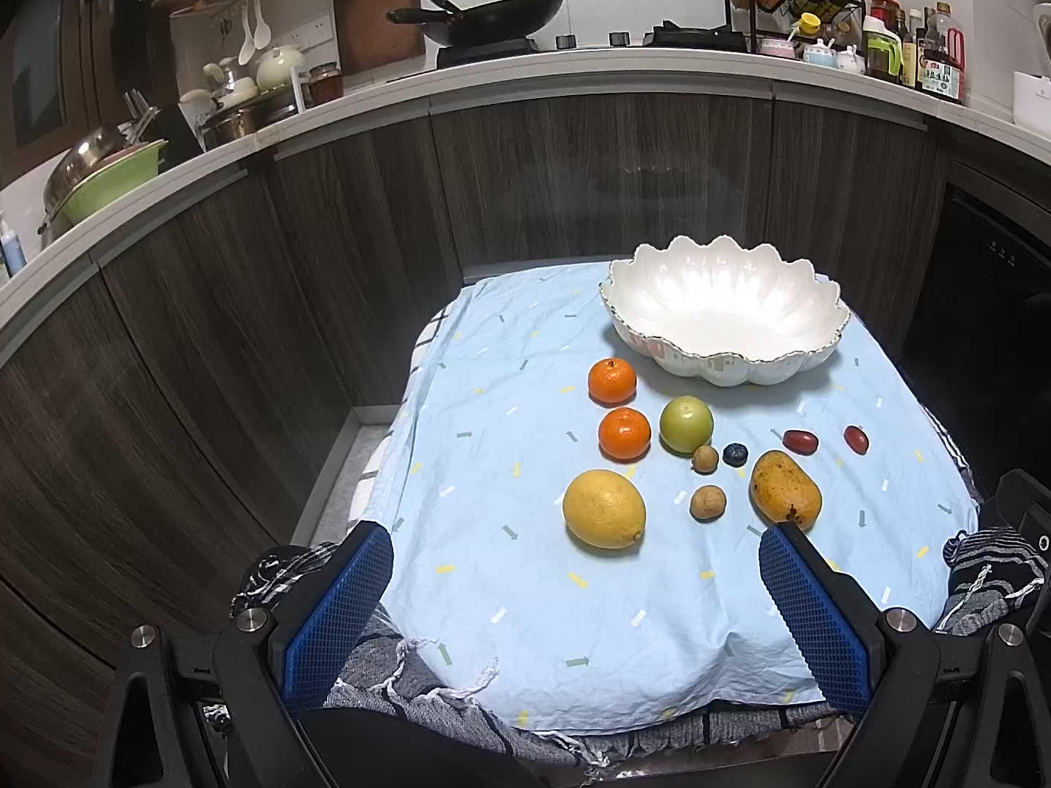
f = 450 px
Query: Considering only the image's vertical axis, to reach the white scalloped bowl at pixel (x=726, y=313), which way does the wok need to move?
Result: down
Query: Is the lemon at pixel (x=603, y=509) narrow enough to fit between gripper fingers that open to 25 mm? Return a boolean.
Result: false
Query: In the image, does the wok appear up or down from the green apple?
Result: up
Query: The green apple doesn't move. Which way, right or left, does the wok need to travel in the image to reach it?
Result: right
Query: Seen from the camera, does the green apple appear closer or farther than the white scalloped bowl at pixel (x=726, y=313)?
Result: closer
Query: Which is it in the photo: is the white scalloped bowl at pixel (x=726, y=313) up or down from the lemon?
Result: up
